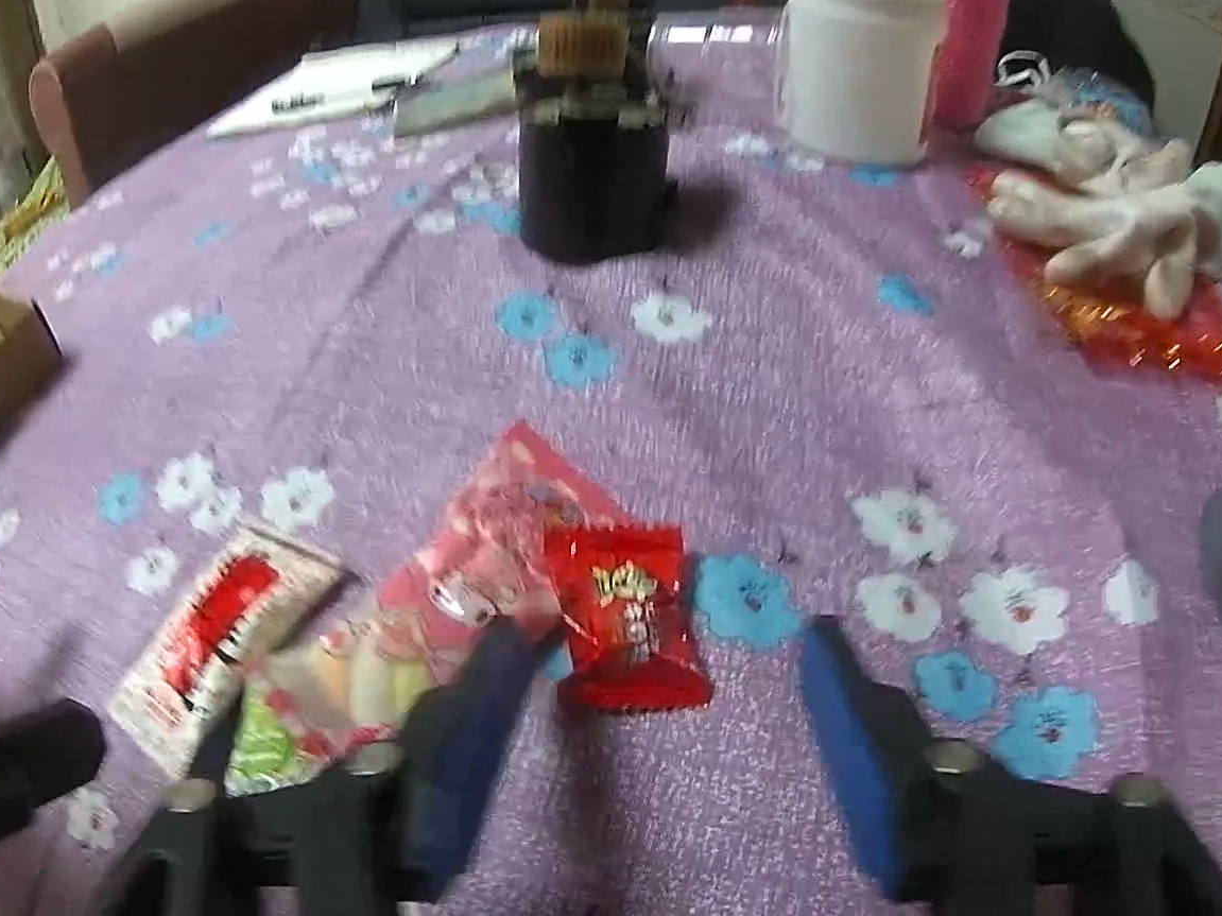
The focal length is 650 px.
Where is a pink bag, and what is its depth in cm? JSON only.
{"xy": [478, 552], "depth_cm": 13.8}
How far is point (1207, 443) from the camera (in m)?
0.175
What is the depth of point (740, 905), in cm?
10.3
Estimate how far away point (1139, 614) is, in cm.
12.4
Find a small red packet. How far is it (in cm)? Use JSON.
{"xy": [632, 616], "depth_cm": 13.0}
